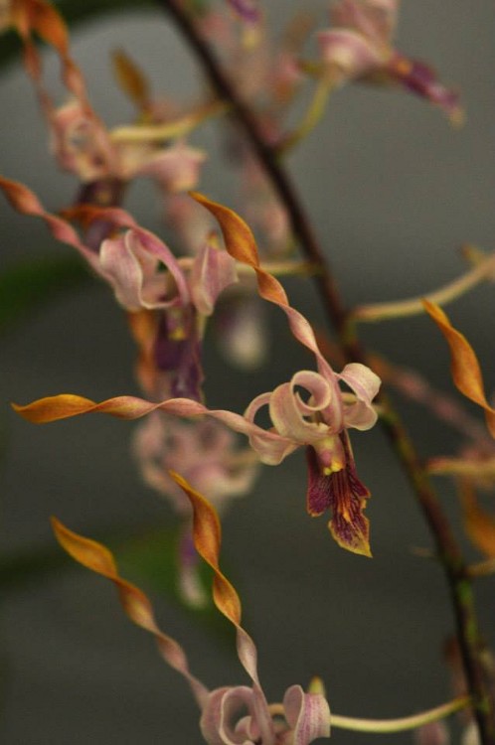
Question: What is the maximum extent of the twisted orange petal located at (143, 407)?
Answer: Approximately 4.3 cm

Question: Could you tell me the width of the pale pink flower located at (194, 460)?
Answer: Approximately 2.8 cm

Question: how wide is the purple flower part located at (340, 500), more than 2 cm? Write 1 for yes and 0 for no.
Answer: 0

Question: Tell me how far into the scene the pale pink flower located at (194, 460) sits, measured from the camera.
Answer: Approximately 33.0 cm

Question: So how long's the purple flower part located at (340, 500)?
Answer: Approximately 1.9 cm

